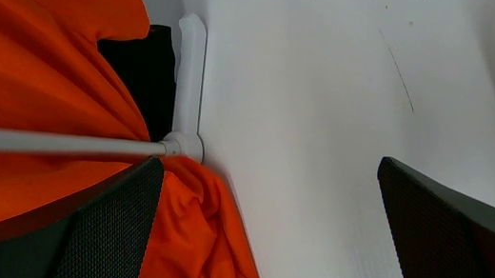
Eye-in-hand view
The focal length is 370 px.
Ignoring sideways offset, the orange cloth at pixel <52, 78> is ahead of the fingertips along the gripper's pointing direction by 0.169 m.
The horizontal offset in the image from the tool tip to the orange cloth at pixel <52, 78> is 0.209 m to the left.
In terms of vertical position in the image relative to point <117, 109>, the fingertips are further down.
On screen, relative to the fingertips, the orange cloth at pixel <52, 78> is higher.
